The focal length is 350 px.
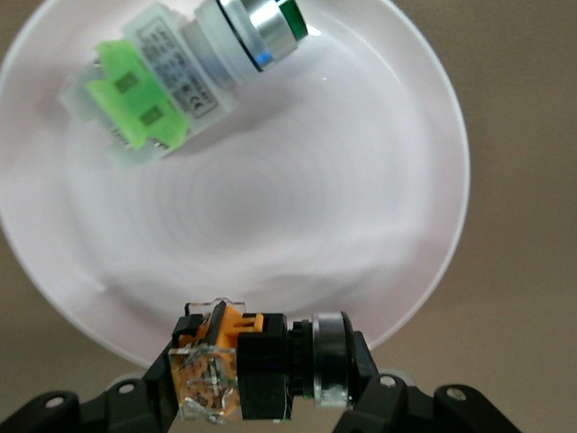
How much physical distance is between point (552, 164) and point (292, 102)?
0.118m

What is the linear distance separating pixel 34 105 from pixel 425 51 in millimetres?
141

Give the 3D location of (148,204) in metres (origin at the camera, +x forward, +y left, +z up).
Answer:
(0.154, 0.063, 0.006)

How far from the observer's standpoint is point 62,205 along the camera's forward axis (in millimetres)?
149

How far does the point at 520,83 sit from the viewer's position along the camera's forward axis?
5.43 inches

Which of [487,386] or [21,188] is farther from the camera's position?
[487,386]

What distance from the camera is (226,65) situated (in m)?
0.108

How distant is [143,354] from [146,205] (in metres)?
0.075

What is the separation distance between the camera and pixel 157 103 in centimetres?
10.9

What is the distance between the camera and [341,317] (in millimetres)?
137

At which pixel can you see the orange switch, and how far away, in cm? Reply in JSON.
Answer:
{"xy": [243, 366], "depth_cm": 12.1}

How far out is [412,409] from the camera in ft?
0.338

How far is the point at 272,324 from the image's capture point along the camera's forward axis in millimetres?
131

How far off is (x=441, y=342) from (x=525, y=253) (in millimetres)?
66

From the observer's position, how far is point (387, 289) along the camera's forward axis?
16.8 centimetres

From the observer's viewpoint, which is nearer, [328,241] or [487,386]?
[328,241]

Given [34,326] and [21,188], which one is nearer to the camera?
[21,188]

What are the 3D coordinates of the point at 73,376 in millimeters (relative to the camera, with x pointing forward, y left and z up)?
(198, 124, -91)
